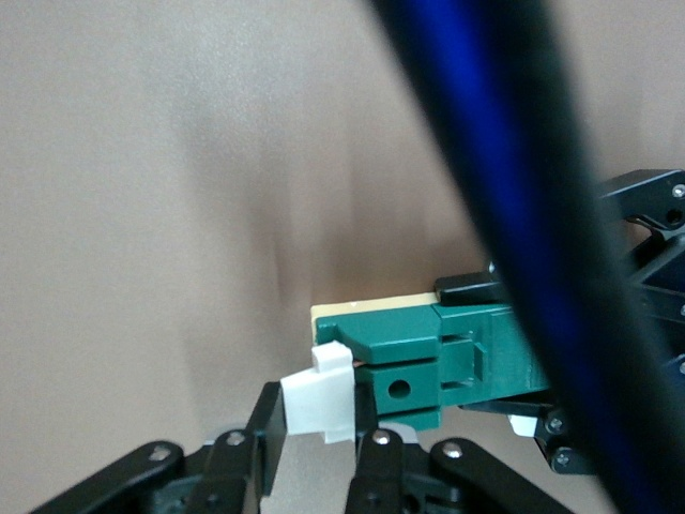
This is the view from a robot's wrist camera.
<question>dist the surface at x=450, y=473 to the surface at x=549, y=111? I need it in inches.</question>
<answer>5.9</answer>
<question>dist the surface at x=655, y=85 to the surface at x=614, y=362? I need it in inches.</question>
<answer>5.0</answer>
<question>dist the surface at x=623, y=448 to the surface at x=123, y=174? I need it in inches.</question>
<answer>9.9</answer>
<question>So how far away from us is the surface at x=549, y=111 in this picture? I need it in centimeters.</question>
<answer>17.6</answer>
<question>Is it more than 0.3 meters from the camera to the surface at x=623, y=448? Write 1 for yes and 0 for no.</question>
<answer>0</answer>
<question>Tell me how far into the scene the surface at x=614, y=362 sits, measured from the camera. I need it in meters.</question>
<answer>0.177</answer>
